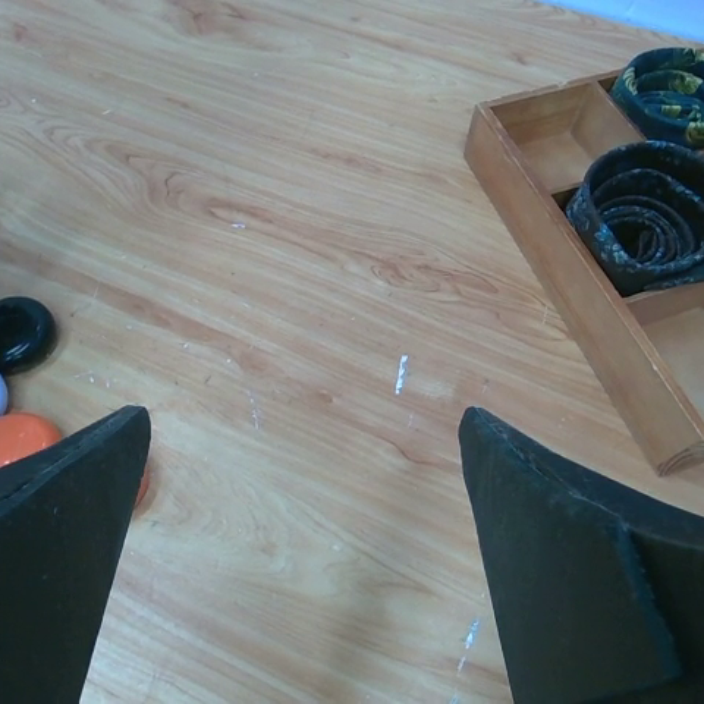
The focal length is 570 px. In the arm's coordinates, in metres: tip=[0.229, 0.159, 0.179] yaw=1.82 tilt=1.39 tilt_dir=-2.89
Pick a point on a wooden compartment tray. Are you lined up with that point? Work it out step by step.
Wooden compartment tray: at (694, 363)
Where the gripper would land if lowered straight down: (316, 549)
Error right in the image: about 0.227 m
Error up in the image: about 0.105 m
Image right, in the arm's axes = (cos(yaw), sin(yaw)) = (cos(1.82), sin(1.82)) = (-0.247, 0.969)
Image up, in the arm's axes = (-sin(yaw), cos(yaw)) = (-0.969, -0.247)
Move = error right * image right + error up * image up = 0.227 * (-0.247, 0.969) + 0.105 * (-0.969, -0.247) = (-0.158, 0.194) m
New position = tip + move = (0.229, 0.159) + (-0.158, 0.194) = (0.071, 0.353) m
Length of the move = sqrt((-0.158)^2 + 0.194^2) = 0.250 m
Lined up (within 0.02 m)? 0.250 >= 0.02, so no
